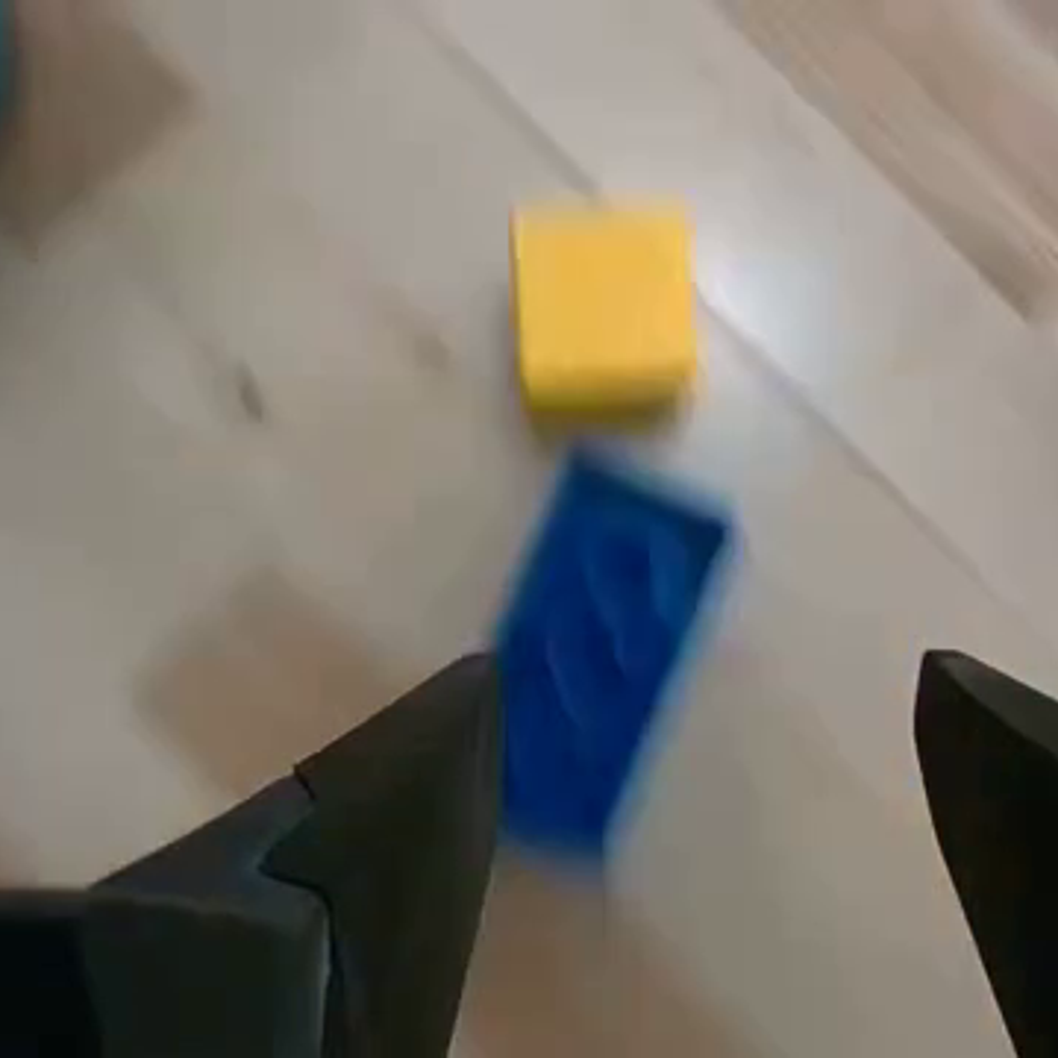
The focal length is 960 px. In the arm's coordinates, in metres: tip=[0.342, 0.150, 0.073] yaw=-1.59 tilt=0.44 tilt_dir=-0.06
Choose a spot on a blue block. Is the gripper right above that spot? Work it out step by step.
Blue block: at (603, 677)
Spot straight below the gripper: (672, 669)
Error right in the image ~ -0.011 m
Error up in the image ~ -0.001 m
Image right, in the arm's axes = (cos(yaw), sin(yaw)) = (cos(-1.59), sin(-1.59)) = (-0.019, -1.000)
Image up, in the arm's axes = (-sin(yaw), cos(yaw)) = (1.000, -0.019)
Move = error right * image right + error up * image up = -0.011 * (-0.019, -1.000) + (-0.001) * (1.000, -0.019) = (-0.001, 0.011) m
Goal = tip + move = (0.342, 0.150) + (-0.001, 0.011) = (0.341, 0.161) m
Distance to move = sqrt((-0.001)**2 + 0.011**2) = 0.011 m
Lined up (within 0.02 m)? 0.011 < 0.02, so yes
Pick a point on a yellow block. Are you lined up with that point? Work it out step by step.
Yellow block: at (603, 307)
Spot straight below the gripper: (672, 669)
Error right in the image ~ -0.012 m
Error up in the image ~ 0.061 m
Image right, in the arm's axes = (cos(yaw), sin(yaw)) = (cos(-1.59), sin(-1.59)) = (-0.019, -1.000)
Image up, in the arm's axes = (-sin(yaw), cos(yaw)) = (1.000, -0.019)
Move = error right * image right + error up * image up = -0.012 * (-0.019, -1.000) + 0.061 * (1.000, -0.019) = (0.061, 0.011) m
Goal = tip + move = (0.342, 0.150) + (0.061, 0.011) = (0.403, 0.161) m
Distance to move = sqrt(0.061**2 + 0.011**2) = 0.062 m
Lined up (within 0.02 m)? 0.062 >= 0.02, so no
